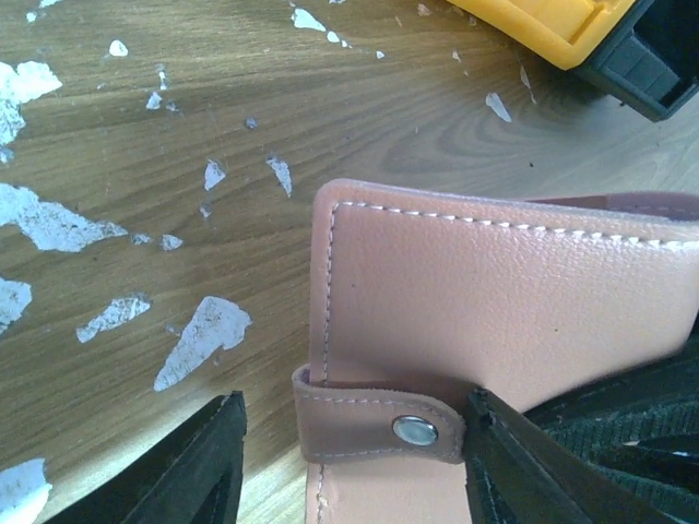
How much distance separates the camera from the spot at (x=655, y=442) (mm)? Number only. 102
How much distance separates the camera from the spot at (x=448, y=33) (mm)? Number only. 202
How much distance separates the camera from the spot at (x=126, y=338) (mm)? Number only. 119
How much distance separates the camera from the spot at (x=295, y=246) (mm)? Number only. 151
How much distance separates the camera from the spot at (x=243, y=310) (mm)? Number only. 139
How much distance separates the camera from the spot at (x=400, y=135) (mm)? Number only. 182
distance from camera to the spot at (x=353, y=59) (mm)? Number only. 168
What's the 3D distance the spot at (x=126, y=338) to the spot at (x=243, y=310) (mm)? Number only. 35
